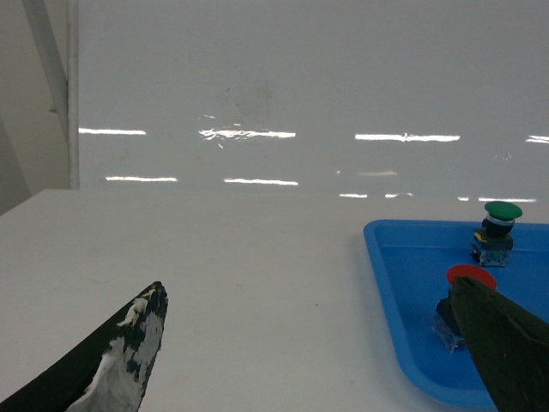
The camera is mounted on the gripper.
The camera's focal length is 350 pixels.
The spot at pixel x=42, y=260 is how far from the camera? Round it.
46 centimeters.
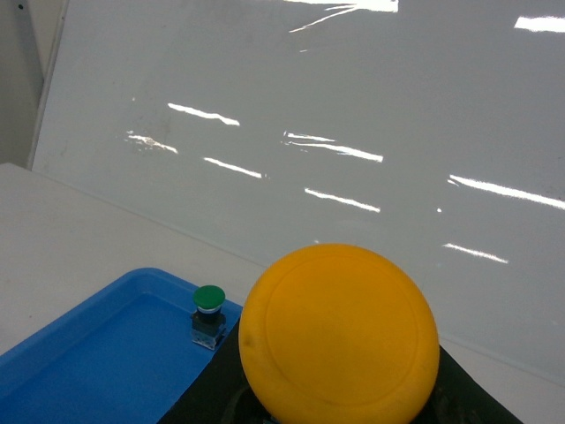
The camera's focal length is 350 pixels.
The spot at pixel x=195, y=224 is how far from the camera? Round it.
68 centimeters.
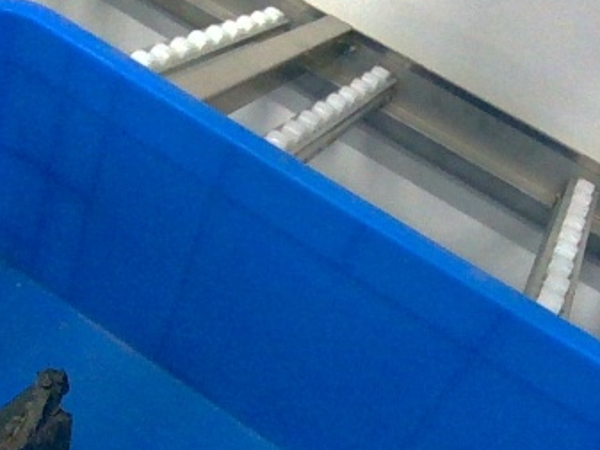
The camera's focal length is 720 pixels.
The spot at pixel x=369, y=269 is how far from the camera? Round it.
31 centimeters.
